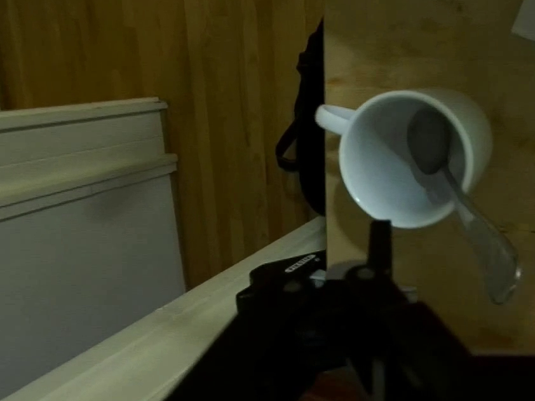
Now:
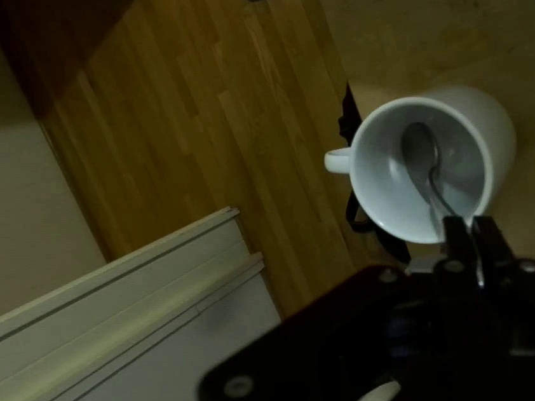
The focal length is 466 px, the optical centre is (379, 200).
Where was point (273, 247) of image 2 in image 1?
[191, 154]
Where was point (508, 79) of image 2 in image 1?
[463, 84]
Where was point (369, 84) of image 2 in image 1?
[343, 40]
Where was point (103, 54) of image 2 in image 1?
out of view
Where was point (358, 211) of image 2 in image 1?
[289, 148]
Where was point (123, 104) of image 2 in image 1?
out of view
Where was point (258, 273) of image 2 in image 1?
[167, 174]
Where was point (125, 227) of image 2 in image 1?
[34, 78]
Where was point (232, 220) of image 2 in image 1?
[157, 112]
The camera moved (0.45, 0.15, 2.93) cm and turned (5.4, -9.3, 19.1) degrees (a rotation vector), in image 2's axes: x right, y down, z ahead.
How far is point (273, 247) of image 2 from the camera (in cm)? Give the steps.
Match in image 1: (191, 154)
Lens distortion: small
Without the rotation = (191, 154) rotated by (-5.4, 9.3, -19.1) degrees = (276, 247)
Disparity in x = 276 − 273 = 3 px, too small to triangulate
Depth by eye ≈ 170.4 cm
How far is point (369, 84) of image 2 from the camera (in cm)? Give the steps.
Match in image 1: (343, 40)
Lens distortion: small
Without the rotation = (343, 40) rotated by (-5.4, 9.3, -19.1) degrees = (376, 95)
Disparity in y = 95 − 84 = 11 px
Pixels from centre = 95 − 200 = -105 px
Depth = (focal length × move down − pixels from centre × move ahead) ÷ disparity = (466 × 0.15 − (-105) × 2.93) ÷ 11 = (69.9 − (-307.65)) ÷ 11 = 377.55 ÷ 11 = 34.3 cm
